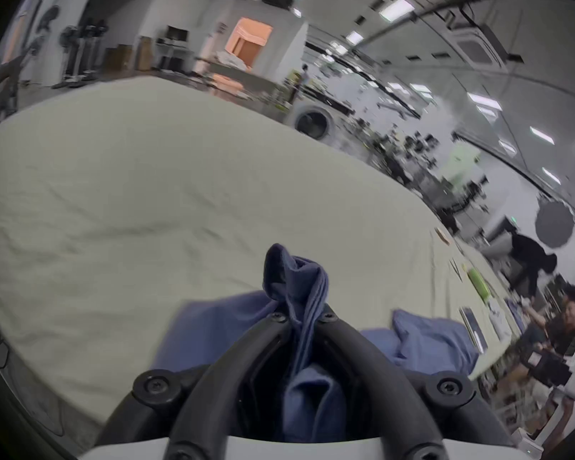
> Please report how much more distance separates the camera from pixel (329,126) than from pixel (177,246).
66.9 in.
> Please report how much more distance separates the camera from pixel (457,91) than from pixel (272,232).
149.9 in.
> Please report how much more distance separates the camera from pixel (333,210) than from pixel (445,344).
9.3 in.
> What depth does the camera see pixel (268,192) at?
17.0 in.
